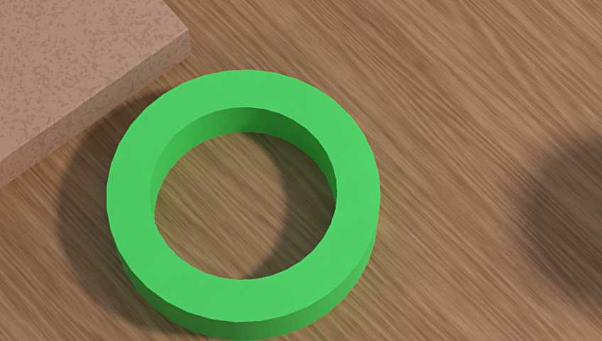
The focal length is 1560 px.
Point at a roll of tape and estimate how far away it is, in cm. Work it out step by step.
Pixel: (210, 118)
Opposite edges: (106, 188), (377, 221)
Span in pixels = sqrt((377 - 106)^2 + (221 - 188)^2) = 273 px
True span: about 11.0 cm
Depth = focal length * true span / span in pixels = 1560 * 11.0 / 273 = 62.9 cm
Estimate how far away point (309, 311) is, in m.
0.617
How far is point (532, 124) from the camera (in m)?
0.670
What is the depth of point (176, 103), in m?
0.646
